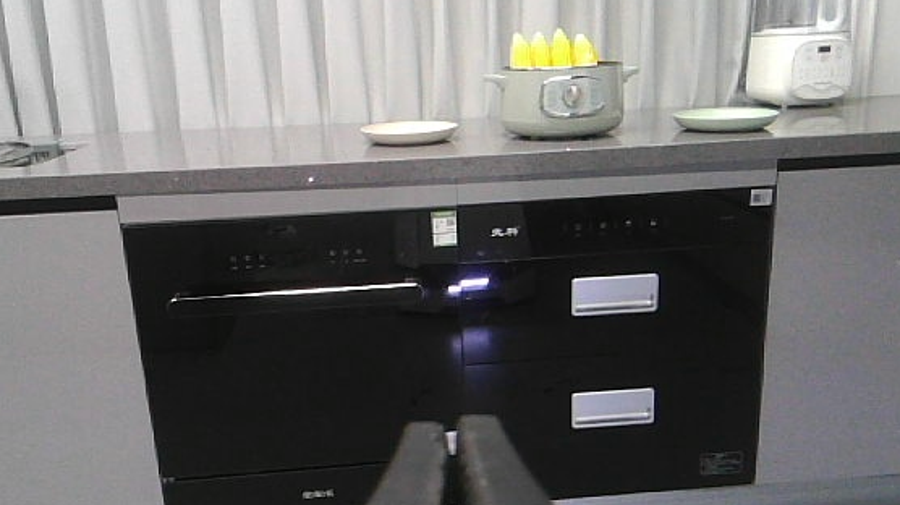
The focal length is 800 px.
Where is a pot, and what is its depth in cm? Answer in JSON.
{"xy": [572, 102], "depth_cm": 147.9}
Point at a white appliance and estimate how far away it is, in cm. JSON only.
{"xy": [798, 54], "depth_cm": 182.1}
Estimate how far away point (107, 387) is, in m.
1.481
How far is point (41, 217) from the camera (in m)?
1.380
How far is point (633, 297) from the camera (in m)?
1.524
